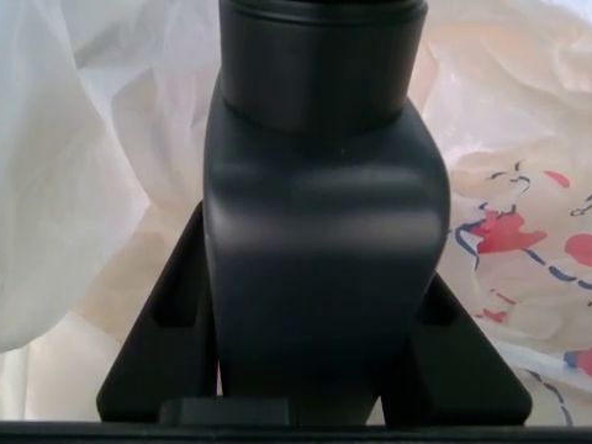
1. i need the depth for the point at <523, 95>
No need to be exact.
20 cm
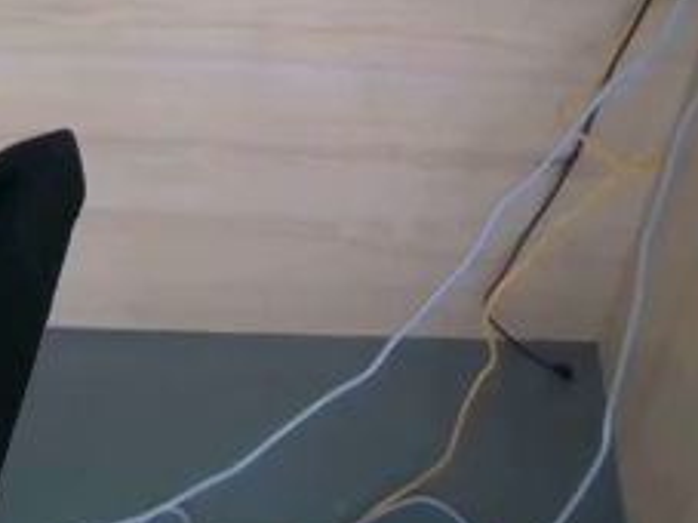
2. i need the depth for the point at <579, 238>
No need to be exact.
108 cm
